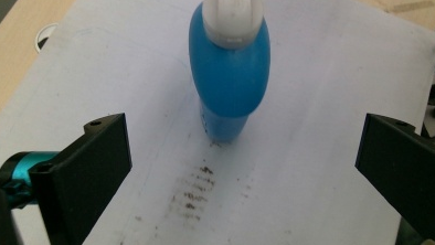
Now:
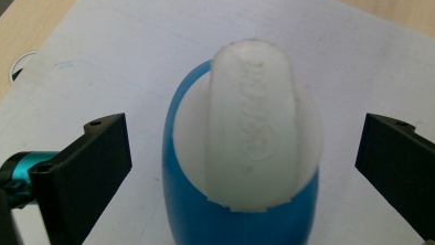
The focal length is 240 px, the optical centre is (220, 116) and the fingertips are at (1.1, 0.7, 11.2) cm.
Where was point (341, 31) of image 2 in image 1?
[303, 1]
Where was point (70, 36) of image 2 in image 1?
[86, 9]
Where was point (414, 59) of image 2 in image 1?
[357, 21]
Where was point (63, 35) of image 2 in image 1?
[80, 9]
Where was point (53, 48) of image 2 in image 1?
[73, 18]
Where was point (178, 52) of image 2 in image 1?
[176, 20]
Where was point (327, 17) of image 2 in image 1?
out of view
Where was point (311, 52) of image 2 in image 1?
[280, 18]
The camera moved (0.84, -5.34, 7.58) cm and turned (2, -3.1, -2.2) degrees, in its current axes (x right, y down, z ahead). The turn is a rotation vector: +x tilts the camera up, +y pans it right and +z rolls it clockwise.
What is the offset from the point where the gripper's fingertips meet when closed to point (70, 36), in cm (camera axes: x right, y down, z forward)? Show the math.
In image 1: (86, 9)
Lens distortion: small
Without the rotation = (86, 9) rotated by (-2, 3.1, 2.2) degrees = (108, 17)
Disparity in x = 108 - 70 = 38 px
Pixels from centre = 108 - 220 = -112 px
Depth = (focal length * move right - pixels from centre * move ahead) / disparity = (240 * 0.84 - (-112) * 7.58) / 38 = (201.6 - (-848.96)) / 38 = 1050.56 / 38 = 27.6 cm
Right of the camera: about -17.5 cm
Down from the camera: about -9.3 cm
From the fingertips = (right, down, depth) - fingertips = (-17.5, -9.3, 27.6) - (1.1, 0.7, 11.2) = (-18.6, -10.0, 16.4) cm
Would the fingertips close on that exact spot? no
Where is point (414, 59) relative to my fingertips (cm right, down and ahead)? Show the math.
In image 1: (357, 21)
Lens distortion: small
Without the rotation = (357, 21) rotated by (-2, 3.1, 2.2) degrees = (376, 33)
Disparity in x = 376 - 414 = -38 px
Pixels from centre = 376 - 220 = 156 px
Depth = (focal length * move right - pixels from centre * move ahead) / disparity = (240 * 0.84 - 156 * 7.58) / (-38) = (201.6 - 1182.48) / (-38) = -980.88 / (-38) = 25.8 cm
Right of the camera: about 21.1 cm
Down from the camera: about -6.2 cm
From the fingertips = (right, down, depth) - fingertips = (21.1, -6.2, 25.8) - (1.1, 0.7, 11.2) = (20.0, -6.9, 14.6) cm
Would the fingertips close on that exact spot? no
